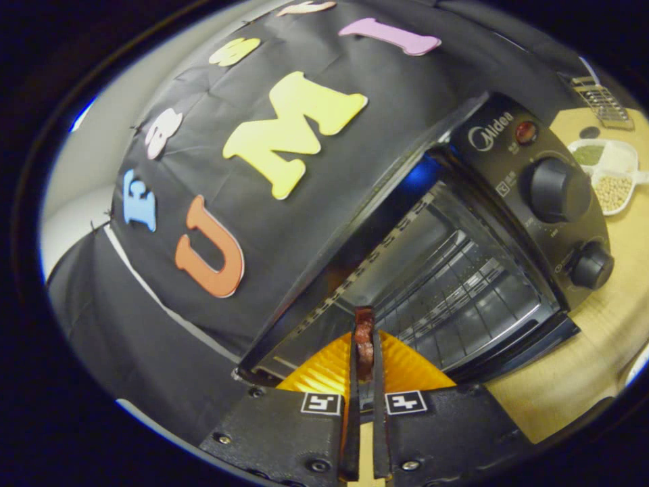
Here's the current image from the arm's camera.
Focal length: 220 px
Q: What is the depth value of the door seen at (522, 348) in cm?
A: 9.5 centimeters
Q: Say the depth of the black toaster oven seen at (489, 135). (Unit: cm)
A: 6.1 centimeters
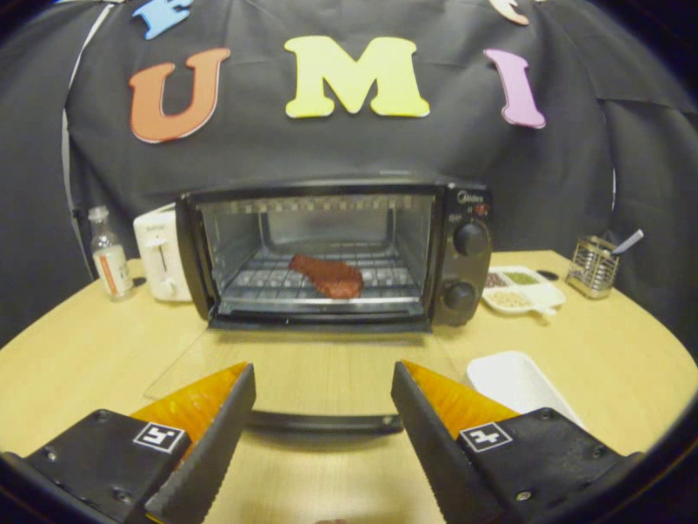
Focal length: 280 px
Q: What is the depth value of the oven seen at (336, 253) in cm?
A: 47.2 centimeters
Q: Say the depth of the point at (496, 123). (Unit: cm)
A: 58.5 centimeters
